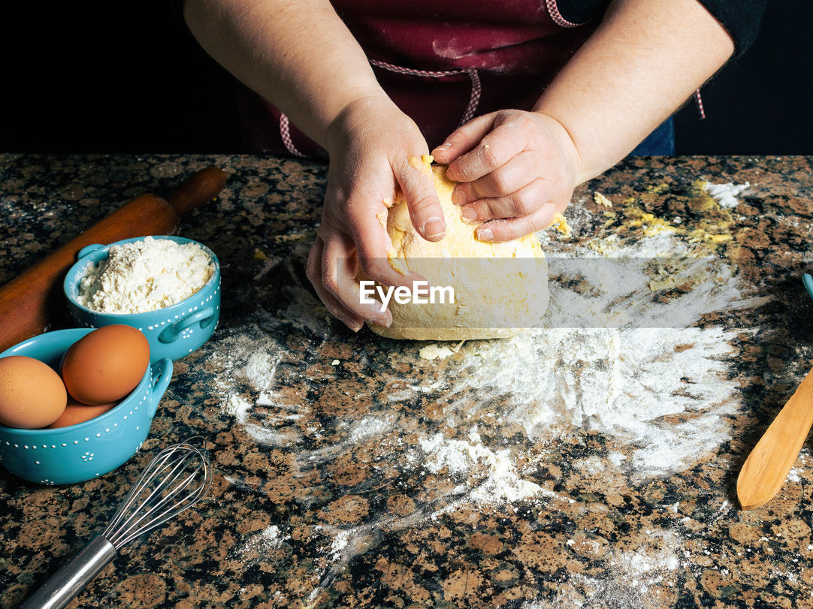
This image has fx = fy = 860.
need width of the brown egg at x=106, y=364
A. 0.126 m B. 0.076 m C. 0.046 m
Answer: C
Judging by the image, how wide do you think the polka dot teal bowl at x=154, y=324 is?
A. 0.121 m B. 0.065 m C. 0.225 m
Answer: A
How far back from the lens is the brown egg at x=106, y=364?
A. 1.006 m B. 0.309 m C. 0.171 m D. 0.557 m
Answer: D
